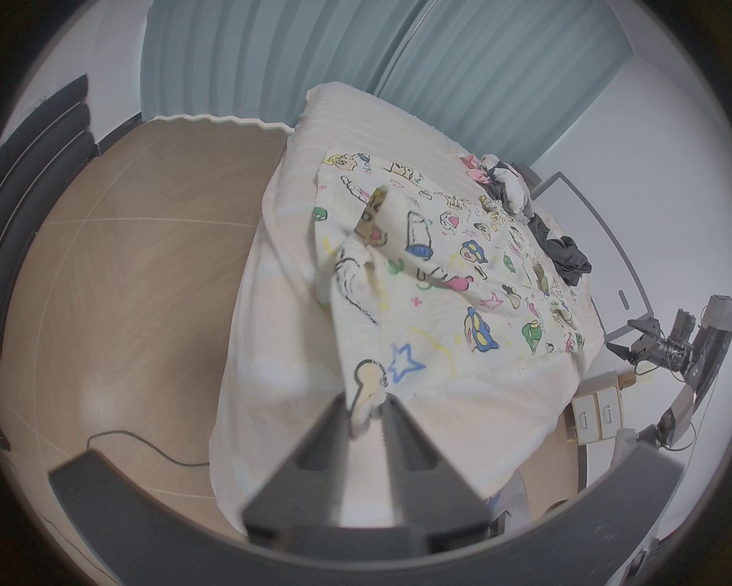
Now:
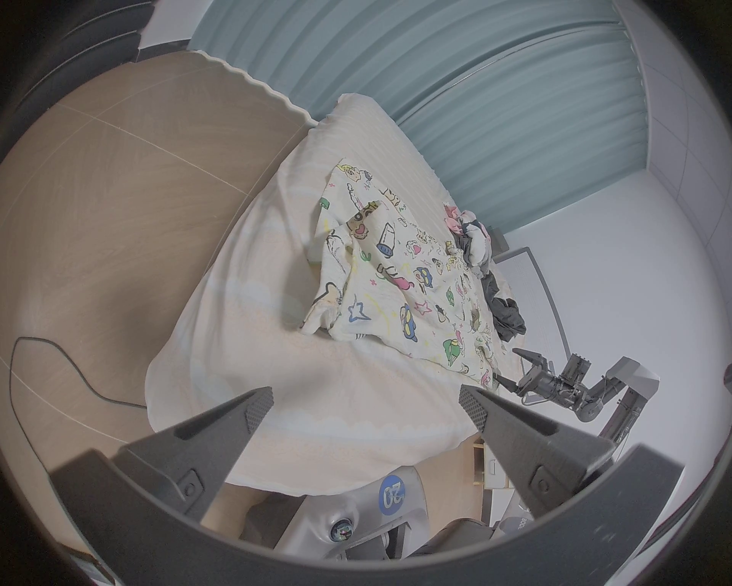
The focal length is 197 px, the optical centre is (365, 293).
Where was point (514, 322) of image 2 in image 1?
[578, 262]
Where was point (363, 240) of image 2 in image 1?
[384, 246]
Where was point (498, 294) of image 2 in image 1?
[550, 235]
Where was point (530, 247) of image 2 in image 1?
[562, 171]
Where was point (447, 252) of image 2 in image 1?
[486, 209]
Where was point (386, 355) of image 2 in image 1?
[459, 385]
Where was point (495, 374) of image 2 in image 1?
[578, 334]
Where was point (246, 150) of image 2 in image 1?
[240, 185]
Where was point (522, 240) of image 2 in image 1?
[552, 166]
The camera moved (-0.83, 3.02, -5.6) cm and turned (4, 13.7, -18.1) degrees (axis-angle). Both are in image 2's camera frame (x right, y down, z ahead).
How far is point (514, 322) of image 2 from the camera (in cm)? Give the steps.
Same point in image 1: (578, 262)
Lens distortion: too large to triangulate
Estimated depth ≈ 74.1 cm
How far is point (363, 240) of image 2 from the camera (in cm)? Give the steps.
Same point in image 1: (384, 246)
Lens distortion: small
With the camera's turn undone = (384, 246) rotated by (-4, -13.7, 18.1) degrees = (349, 261)
Parallax in y = 261 - 240 = 21 px
Pixels from centre = 261 - 293 = -32 px
Depth = (focal length * move down - pixels from centre * move ahead) / parallax = (197 * 3.02 - (-32) * (-5.6)) / 21 = (594.94 - 179.2) / 21 = 415.74 / 21 = 19.8 cm
